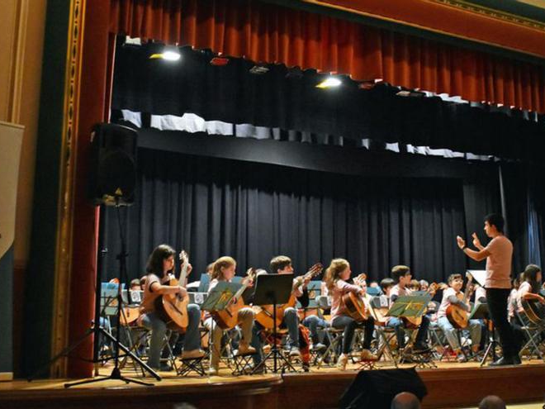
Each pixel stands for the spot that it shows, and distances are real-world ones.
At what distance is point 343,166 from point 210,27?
8.15 m

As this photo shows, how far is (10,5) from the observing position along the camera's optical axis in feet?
19.7

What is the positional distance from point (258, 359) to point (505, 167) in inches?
387

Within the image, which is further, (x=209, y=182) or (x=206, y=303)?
(x=209, y=182)

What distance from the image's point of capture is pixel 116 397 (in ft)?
15.9

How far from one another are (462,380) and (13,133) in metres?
4.91

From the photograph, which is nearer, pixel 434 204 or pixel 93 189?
pixel 93 189

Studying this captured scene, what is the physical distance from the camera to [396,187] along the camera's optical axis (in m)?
16.4

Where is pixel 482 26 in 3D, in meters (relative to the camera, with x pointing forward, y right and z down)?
(8.07, 2.47, -2.10)

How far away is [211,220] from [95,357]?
333 inches

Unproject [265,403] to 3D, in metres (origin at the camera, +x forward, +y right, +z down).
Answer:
(5.99, -0.06, 1.72)

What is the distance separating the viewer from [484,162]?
15.9 m

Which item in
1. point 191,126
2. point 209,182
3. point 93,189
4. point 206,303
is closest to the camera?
point 93,189

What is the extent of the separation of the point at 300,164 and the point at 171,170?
265 centimetres

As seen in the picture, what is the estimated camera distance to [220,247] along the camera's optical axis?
14.3 m

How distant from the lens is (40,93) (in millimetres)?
6063

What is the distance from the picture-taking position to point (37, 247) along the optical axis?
5.81 metres

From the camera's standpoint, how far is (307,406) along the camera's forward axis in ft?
21.1

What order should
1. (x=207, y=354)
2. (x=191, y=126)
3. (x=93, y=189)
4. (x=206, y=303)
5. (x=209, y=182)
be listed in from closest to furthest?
(x=93, y=189), (x=206, y=303), (x=207, y=354), (x=191, y=126), (x=209, y=182)

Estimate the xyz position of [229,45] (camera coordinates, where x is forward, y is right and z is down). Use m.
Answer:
(7.22, -0.44, -1.64)

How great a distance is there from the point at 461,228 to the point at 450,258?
0.78m

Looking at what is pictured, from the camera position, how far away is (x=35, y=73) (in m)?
6.09

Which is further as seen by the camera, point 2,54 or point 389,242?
point 389,242
